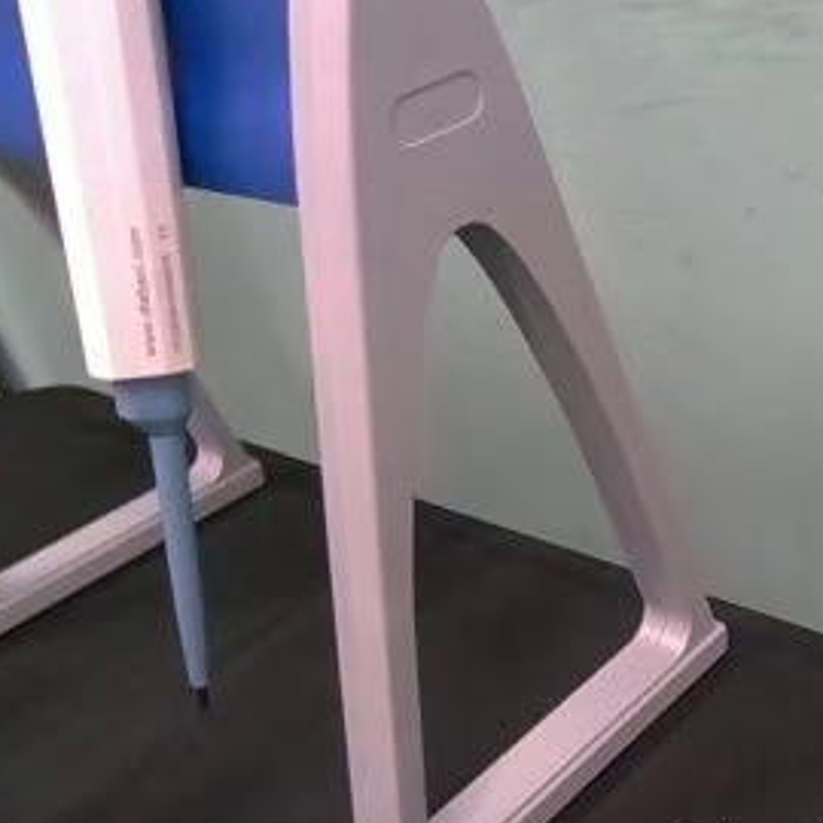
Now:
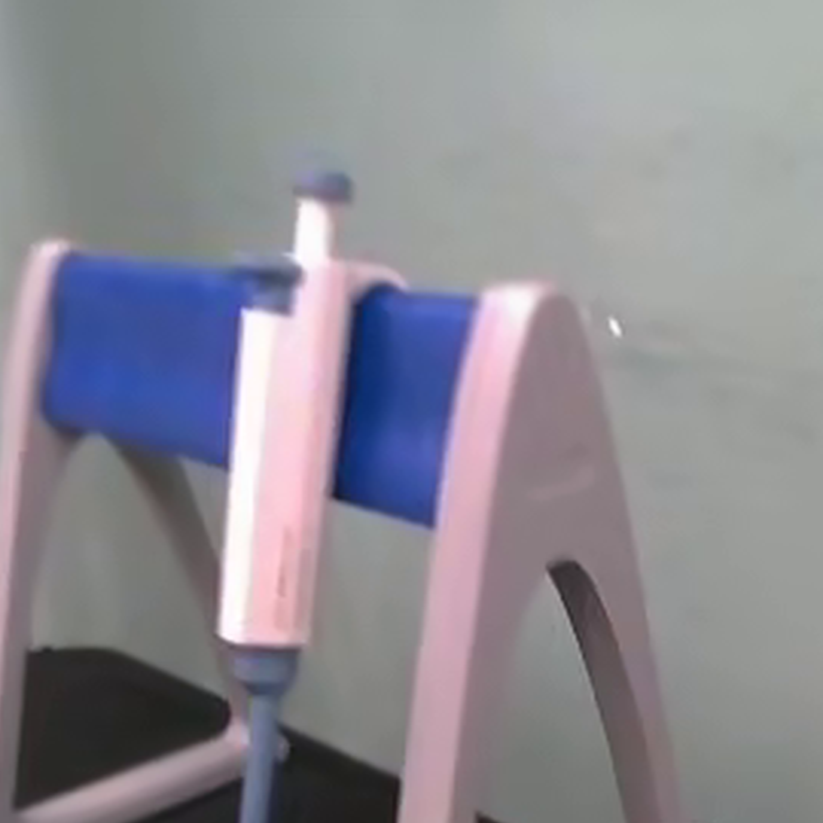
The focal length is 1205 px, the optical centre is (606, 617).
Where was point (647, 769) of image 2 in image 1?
[620, 456]
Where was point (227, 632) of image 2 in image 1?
[94, 367]
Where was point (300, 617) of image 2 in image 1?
[177, 337]
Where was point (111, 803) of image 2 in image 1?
[79, 557]
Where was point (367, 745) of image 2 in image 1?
hidden
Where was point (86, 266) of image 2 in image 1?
out of view
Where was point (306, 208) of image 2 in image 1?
out of view
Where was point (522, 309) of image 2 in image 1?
out of view
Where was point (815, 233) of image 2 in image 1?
out of view
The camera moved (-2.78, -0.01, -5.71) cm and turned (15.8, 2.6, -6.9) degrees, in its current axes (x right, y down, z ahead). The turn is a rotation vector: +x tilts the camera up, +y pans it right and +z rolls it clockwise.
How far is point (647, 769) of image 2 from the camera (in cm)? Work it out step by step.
Same point in image 1: (620, 456)
Lens distortion: small
With the camera's turn undone = (620, 456) rotated by (-15.8, -2.6, 6.9) degrees = (564, 789)
Shift in x = 564 - 647 = -83 px
Pixels from centre = 564 - 606 = -42 px
Depth = (focal length * move right - pixels from centre * move ahead) / shift = (1205 * (-2.78) - (-42) * (-5.71)) / (-83) = (-3349.9 - 239.82) / (-83) = -3589.72 / (-83) = 43.2 cm
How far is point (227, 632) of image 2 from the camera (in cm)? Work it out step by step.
Same point in image 1: (94, 367)
Lens distortion: small
With the camera's turn undone = (94, 367) rotated by (-15.8, -2.6, 6.9) degrees = (56, 638)
Shift in x = 56 - 227 = -171 px
Pixels from centre = 56 - 606 = -550 px
Depth = (focal length * move right - pixels from centre * move ahead) / shift = (1205 * (-2.78) - (-550) * (-5.71)) / (-171) = (-3349.9 - 3140.5) / (-171) = -6490.4 / (-171) = 38.0 cm
